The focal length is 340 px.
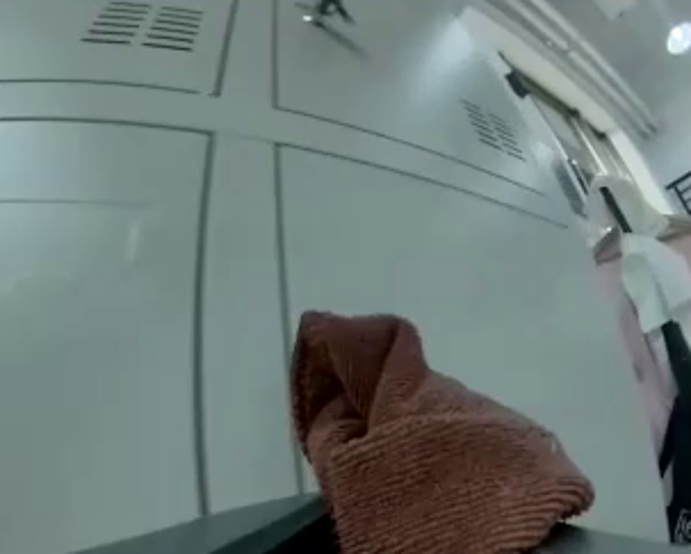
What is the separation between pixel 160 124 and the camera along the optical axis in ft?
0.452

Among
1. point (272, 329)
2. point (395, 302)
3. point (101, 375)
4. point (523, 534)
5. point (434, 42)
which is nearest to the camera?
point (523, 534)

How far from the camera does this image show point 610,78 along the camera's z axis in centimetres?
378.8

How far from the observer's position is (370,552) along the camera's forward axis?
0.207ft

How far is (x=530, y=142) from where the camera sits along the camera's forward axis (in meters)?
0.336

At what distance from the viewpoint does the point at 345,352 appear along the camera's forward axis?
0.101m

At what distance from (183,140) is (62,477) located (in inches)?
5.15

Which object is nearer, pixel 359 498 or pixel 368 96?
pixel 359 498

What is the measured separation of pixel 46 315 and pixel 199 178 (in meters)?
0.075

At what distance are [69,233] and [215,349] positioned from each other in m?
0.063

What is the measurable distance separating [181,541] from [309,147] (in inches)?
6.56

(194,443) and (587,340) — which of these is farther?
(587,340)

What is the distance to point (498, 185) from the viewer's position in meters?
0.248

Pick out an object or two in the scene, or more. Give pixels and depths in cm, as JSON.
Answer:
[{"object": "cloth", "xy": [425, 504], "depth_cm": 6.6}]

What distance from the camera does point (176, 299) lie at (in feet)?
0.343

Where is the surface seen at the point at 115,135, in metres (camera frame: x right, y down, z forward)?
(-0.093, -0.060, 0.125)

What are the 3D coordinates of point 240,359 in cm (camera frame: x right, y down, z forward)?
(-3.3, 2.5, 10.4)

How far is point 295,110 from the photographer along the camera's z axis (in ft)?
0.596
